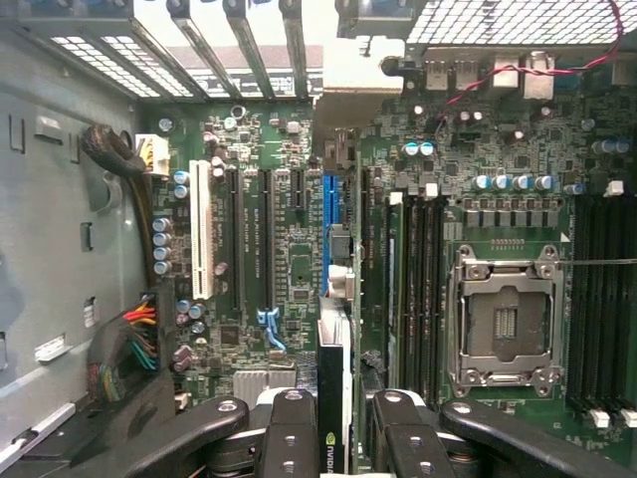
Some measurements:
(1) How far from the camera would you say point <194, 201> is?
Solution: 242 mm.
(2) What distance is point <515, 155> from the camera at?
Solution: 250 mm.
(3) distance from camera to point <297, 63>?
Solution: 188 mm.
(4) What distance separates point <82, 445> from the camera?
Solution: 155 mm.
(5) How much distance separates the camera from point <277, 84>?
Solution: 220 mm.
(6) Next, the distance between point <194, 201> and point <91, 115>.
Solution: 71 mm.
